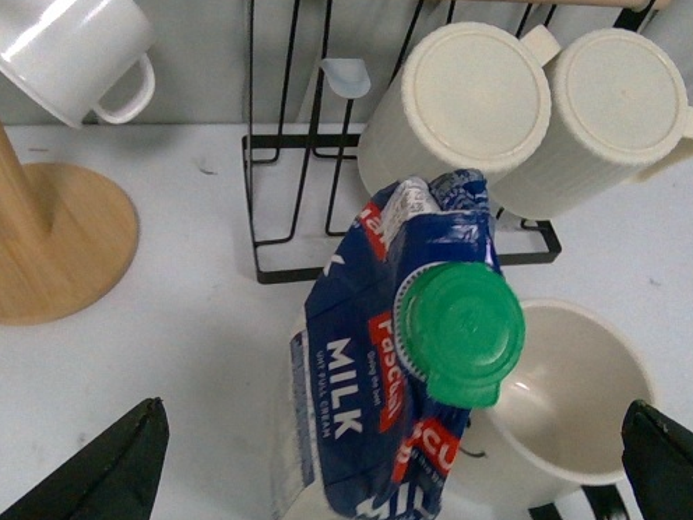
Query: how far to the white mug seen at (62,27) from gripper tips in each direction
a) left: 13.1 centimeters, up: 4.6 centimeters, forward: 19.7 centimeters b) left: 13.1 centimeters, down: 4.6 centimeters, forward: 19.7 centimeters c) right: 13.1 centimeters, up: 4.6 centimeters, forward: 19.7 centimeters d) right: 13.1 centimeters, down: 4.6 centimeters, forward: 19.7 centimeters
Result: a) left: 13.1 centimeters, up: 4.6 centimeters, forward: 19.7 centimeters
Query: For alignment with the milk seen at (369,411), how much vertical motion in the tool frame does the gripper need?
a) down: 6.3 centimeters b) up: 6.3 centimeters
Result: a) down: 6.3 centimeters
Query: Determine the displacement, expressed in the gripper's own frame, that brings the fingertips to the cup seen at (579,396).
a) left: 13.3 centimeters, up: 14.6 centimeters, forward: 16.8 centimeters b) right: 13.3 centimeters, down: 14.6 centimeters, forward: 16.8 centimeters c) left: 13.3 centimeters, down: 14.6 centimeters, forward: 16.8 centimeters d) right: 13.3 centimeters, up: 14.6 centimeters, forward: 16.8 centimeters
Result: b) right: 13.3 centimeters, down: 14.6 centimeters, forward: 16.8 centimeters
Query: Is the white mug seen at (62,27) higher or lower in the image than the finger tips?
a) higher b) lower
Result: a) higher
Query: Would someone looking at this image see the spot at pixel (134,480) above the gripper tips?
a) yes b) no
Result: b) no
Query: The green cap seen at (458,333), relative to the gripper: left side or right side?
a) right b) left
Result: a) right
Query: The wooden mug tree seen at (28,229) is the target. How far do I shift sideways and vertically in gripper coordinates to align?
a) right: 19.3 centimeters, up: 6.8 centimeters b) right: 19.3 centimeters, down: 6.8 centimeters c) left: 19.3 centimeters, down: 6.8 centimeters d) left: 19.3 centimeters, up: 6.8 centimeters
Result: c) left: 19.3 centimeters, down: 6.8 centimeters
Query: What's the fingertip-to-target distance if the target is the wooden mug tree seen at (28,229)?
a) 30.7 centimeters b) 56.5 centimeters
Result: a) 30.7 centimeters
